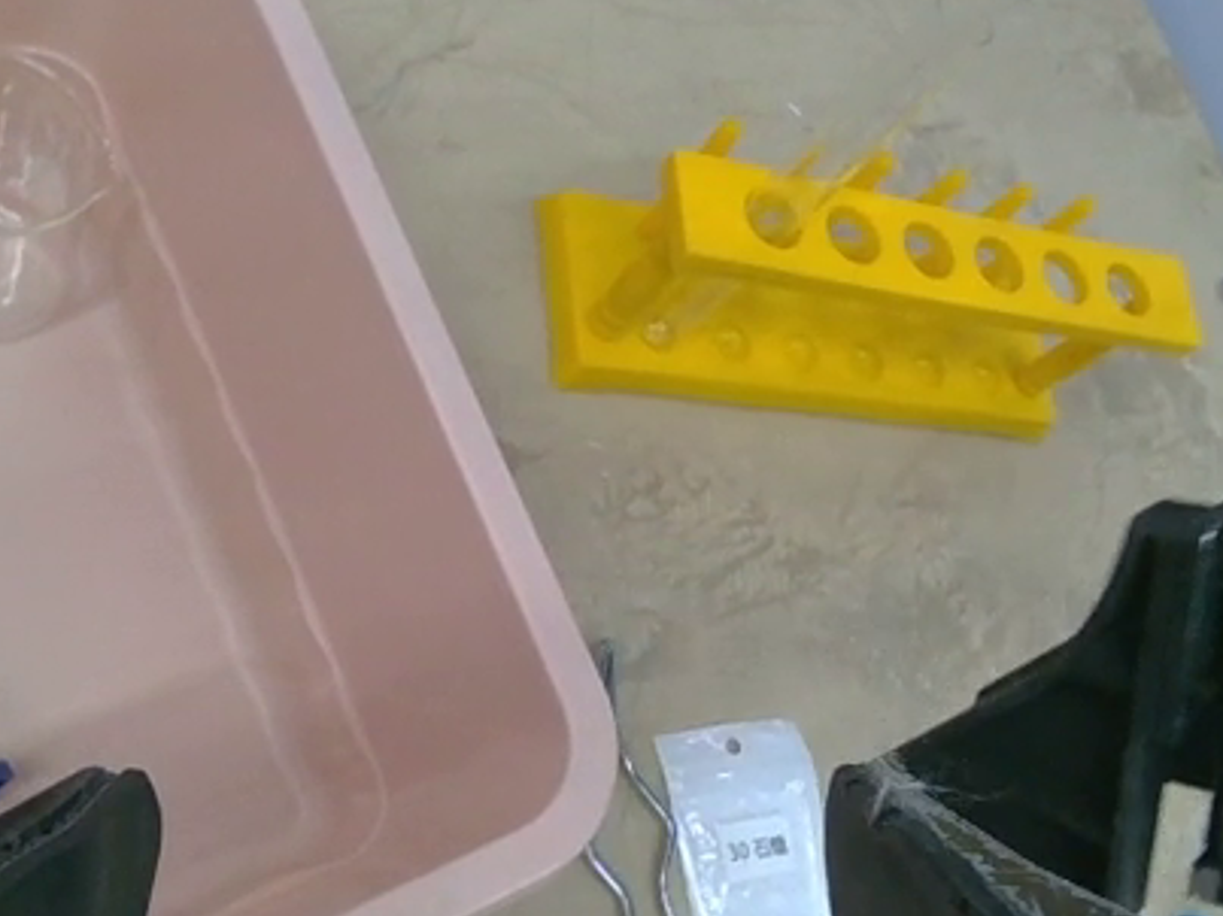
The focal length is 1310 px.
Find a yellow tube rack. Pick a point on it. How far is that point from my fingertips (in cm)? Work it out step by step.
Where the fingertips would meet: at (484, 797), depth ≈ 14.8 cm
Yellow tube rack: at (772, 329), depth ≈ 50.4 cm
Forward = object depth - fingertip depth = 50.4 - 14.8 = 35.6 cm
Right of the fingertips ≈ 9.2 cm
Down from the fingertips ≈ -12.1 cm
Total distance = sqrt(forward^2 + right^2 + down^2) = sqrt(35.6^2 + 9.2^2 + (-12.1)^2) = 38.7 cm
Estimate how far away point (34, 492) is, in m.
0.381
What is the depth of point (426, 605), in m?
0.304
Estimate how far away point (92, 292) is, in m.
0.398
